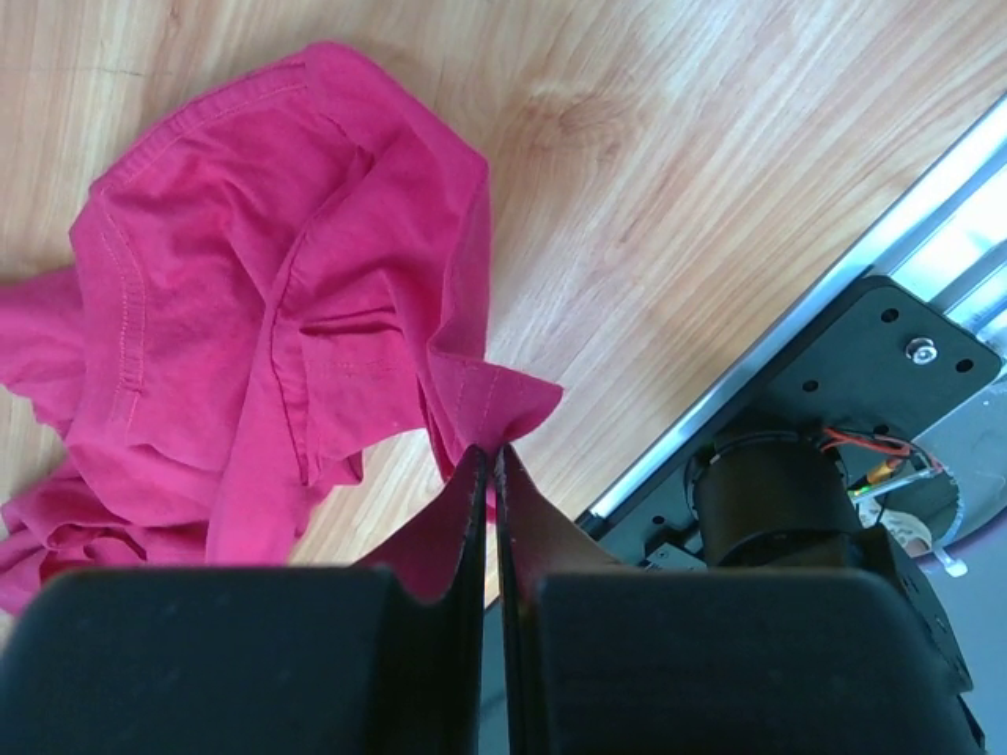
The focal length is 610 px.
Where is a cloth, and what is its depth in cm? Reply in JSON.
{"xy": [271, 307], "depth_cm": 24.9}
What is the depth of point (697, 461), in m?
0.280
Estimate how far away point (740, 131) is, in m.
0.213
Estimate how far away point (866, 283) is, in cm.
23.3
